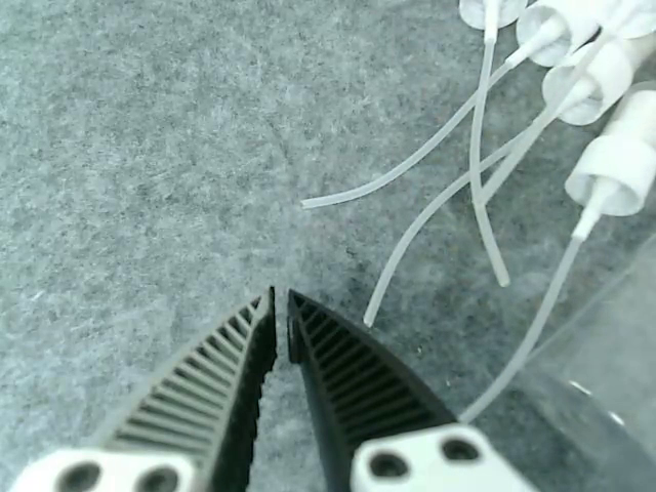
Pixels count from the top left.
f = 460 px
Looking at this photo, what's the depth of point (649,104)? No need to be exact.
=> 16 cm
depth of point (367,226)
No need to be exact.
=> 18 cm
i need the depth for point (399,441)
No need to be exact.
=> 8 cm
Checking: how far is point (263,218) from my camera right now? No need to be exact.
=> 18 cm
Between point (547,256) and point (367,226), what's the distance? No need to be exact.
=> 7 cm
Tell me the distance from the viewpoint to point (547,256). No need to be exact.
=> 17 cm
